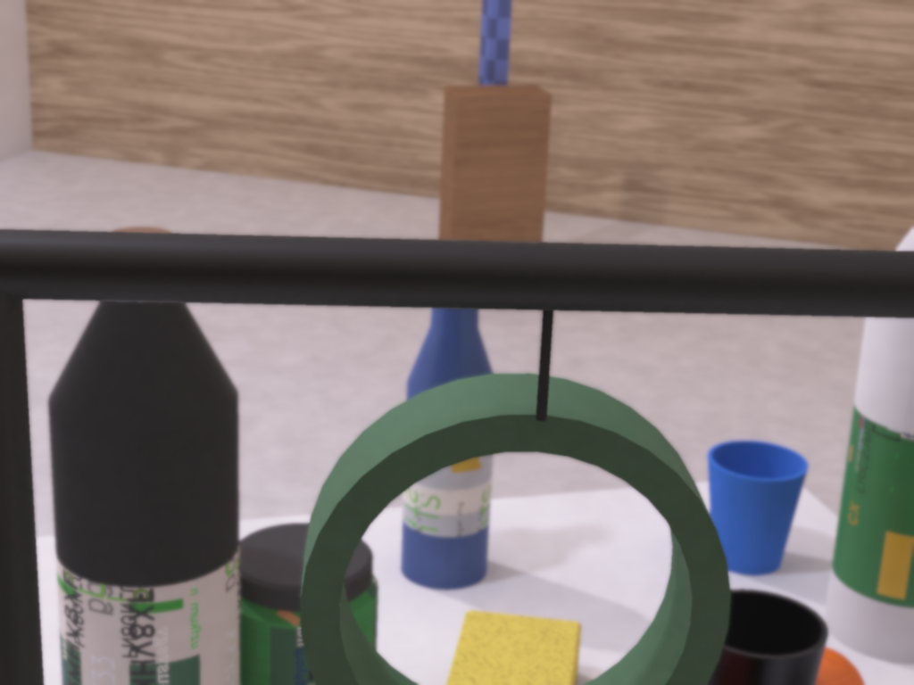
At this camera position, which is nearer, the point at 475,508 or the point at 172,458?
the point at 172,458

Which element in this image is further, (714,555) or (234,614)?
(234,614)

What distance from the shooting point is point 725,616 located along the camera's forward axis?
0.334 metres

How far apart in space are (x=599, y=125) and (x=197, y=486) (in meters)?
3.740

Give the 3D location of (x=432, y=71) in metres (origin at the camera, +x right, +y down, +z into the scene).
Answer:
(-0.071, -0.781, 4.446)

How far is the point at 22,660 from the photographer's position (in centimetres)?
32.2

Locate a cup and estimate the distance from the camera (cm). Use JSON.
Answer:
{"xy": [754, 502], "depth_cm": 104.9}

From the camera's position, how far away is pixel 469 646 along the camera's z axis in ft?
2.961

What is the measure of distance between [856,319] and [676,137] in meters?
0.892

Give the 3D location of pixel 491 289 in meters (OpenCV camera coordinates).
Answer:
(0.007, -0.010, 0.300)

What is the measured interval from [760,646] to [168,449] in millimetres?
344

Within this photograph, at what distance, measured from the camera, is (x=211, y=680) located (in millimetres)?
745

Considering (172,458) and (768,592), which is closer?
(172,458)

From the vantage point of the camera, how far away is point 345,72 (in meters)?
4.528

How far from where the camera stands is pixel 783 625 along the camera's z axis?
0.822 m

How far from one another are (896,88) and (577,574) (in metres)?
3.300

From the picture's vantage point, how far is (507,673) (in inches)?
34.48

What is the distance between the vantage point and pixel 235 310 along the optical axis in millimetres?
3516
